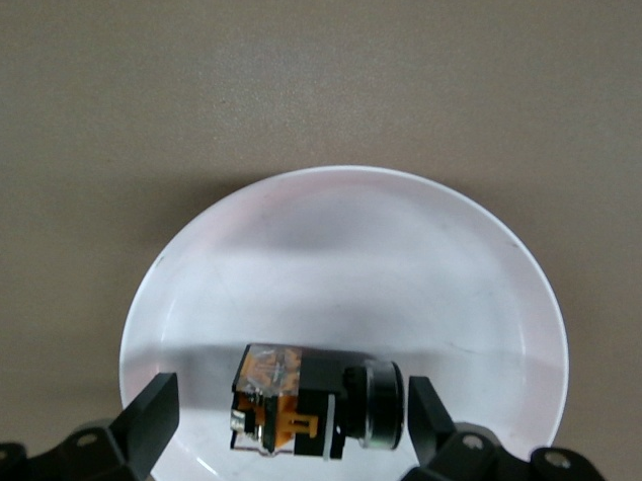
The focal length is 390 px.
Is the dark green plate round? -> It's round, but whitish, not dark green.
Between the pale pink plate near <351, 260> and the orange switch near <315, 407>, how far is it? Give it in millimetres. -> Estimated: 61 millimetres.
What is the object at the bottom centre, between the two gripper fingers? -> A black and orange switch-like electrical part
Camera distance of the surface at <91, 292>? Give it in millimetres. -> 175 millimetres from the camera.
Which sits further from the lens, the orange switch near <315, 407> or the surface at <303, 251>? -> Farther: the surface at <303, 251>
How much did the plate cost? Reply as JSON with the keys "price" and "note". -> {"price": null, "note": "The photo doesn't show what the plate cost."}
